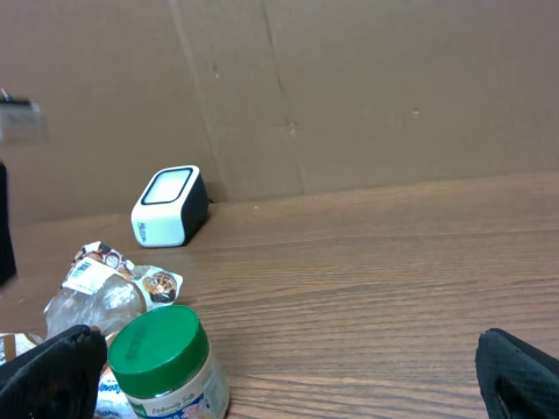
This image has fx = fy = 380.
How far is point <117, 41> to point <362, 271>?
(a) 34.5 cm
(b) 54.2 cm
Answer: b
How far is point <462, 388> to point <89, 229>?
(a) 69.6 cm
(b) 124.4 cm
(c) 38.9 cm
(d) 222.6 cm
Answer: a
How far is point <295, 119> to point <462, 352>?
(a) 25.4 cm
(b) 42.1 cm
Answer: b
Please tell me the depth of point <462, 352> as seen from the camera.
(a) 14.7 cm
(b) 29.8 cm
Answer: b
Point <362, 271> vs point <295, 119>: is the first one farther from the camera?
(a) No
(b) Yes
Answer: a
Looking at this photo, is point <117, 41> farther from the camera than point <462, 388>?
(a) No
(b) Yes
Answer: b
